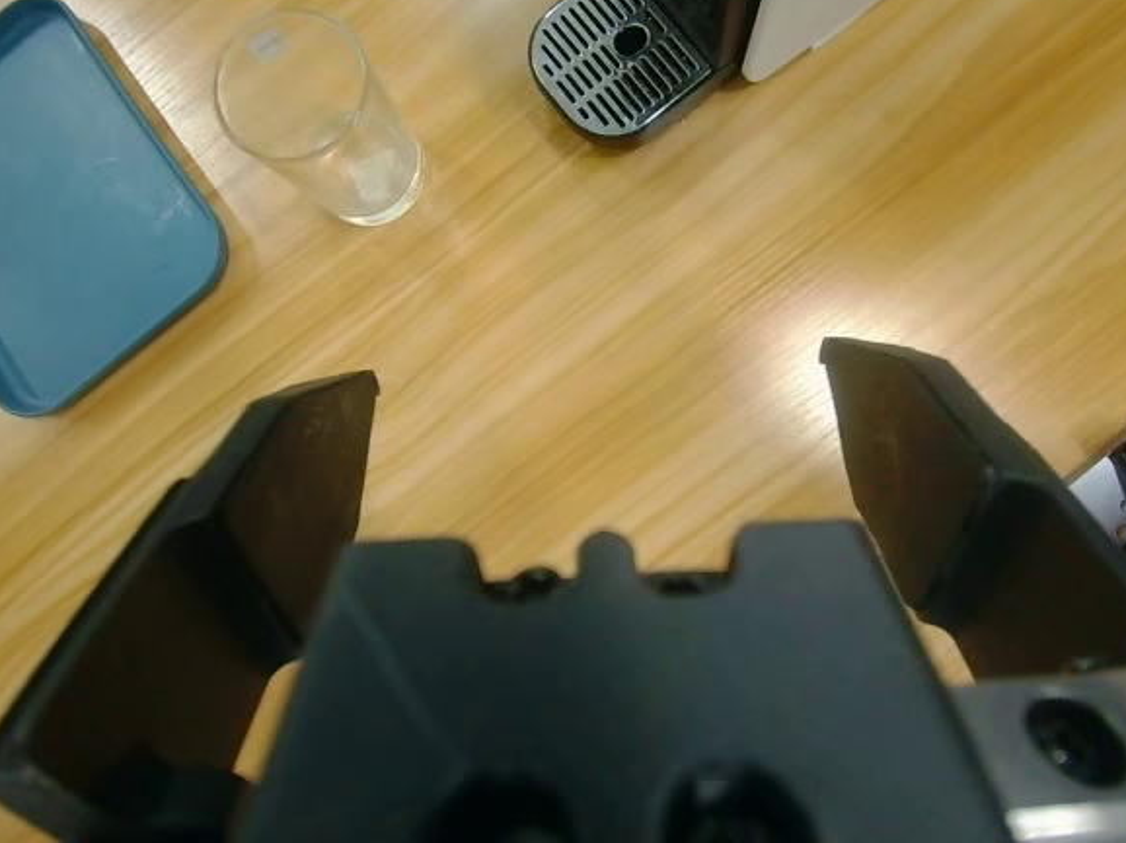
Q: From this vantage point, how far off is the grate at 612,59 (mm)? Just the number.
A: 305
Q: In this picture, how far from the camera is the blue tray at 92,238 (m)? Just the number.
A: 0.339
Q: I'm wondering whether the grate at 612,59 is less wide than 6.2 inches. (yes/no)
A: yes
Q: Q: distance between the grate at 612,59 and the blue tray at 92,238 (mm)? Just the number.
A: 321
